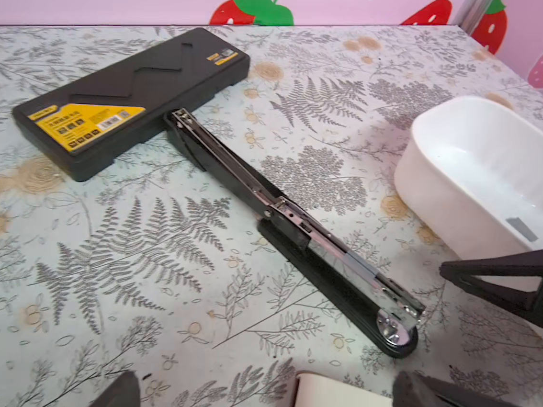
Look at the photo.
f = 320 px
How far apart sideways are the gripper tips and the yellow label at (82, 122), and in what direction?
Left by 6.5 inches
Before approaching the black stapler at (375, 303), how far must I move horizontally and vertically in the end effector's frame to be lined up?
Right by 3.3 inches; down by 3.3 inches
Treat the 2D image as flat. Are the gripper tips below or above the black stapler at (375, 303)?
Below
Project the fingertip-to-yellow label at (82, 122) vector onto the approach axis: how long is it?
9.1 inches
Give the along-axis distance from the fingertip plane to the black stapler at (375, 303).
4.8 inches
